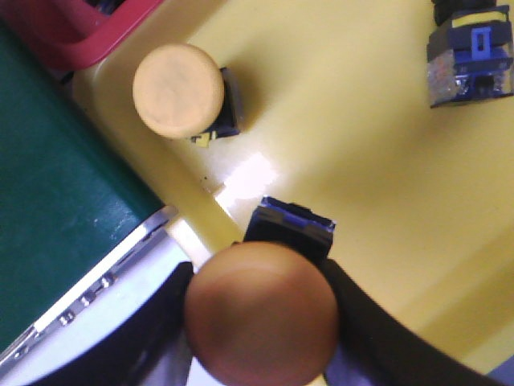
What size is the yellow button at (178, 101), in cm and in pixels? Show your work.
True size ≈ 3.8 cm
Opposite edges: (178, 44), (178, 137)
Size in pixels = 137 - 44 = 93 px
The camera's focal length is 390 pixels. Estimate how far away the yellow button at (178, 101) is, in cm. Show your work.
Distance = focal length · true size / size in pixels = 390 · 3.8 / 93 = 15.9 cm
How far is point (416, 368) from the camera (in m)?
0.064
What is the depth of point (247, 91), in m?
0.235
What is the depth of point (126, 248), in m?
0.177
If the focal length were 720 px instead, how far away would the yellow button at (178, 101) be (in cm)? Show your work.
Distance = focal length · true size / size in pixels = 720 · 3.8 / 93 = 29.4 cm
